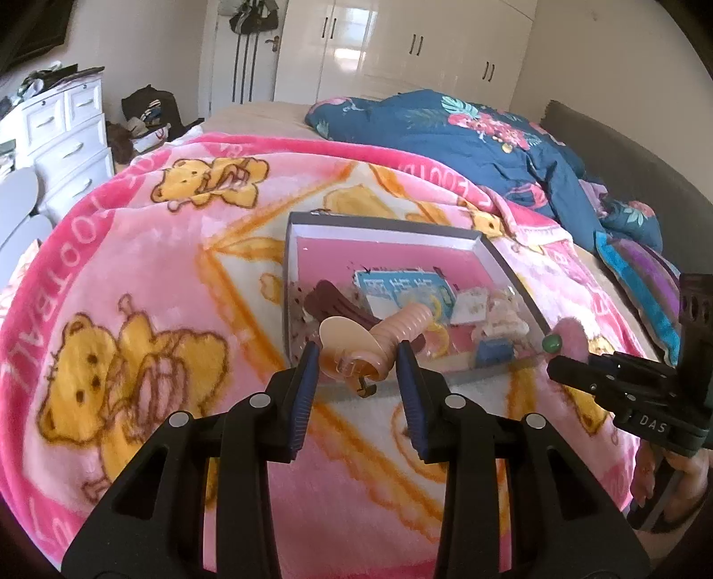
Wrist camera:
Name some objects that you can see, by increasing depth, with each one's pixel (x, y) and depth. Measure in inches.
1. blue small box: [493, 352], 9.5 in
2. blue floral duvet: [508, 154], 21.2 in

